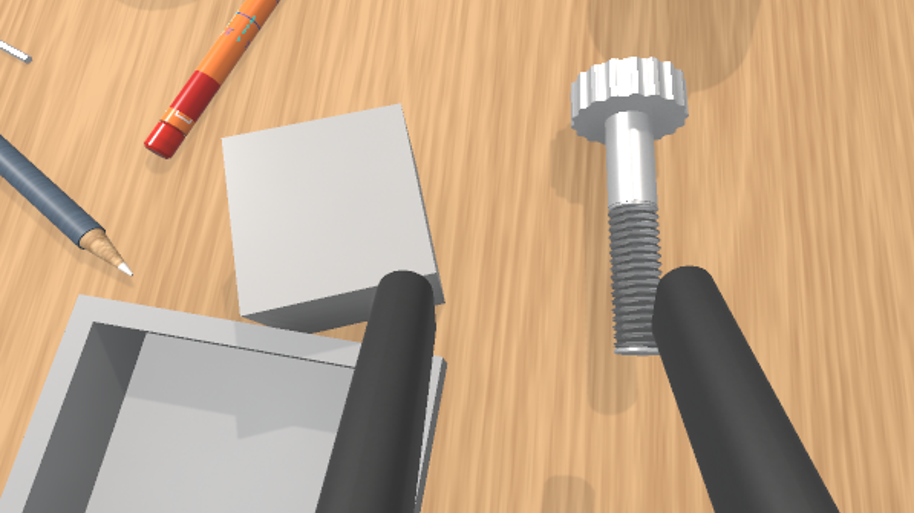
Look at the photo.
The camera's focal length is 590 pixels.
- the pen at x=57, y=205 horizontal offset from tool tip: Left by 15.5 centimetres
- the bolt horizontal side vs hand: Right
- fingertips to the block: 6.2 centimetres
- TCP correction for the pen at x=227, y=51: Left by 10.8 centimetres / up by 2.8 centimetres
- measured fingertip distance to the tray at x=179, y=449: 12.6 centimetres
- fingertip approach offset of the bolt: 5.4 centimetres
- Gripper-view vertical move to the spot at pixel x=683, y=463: Down
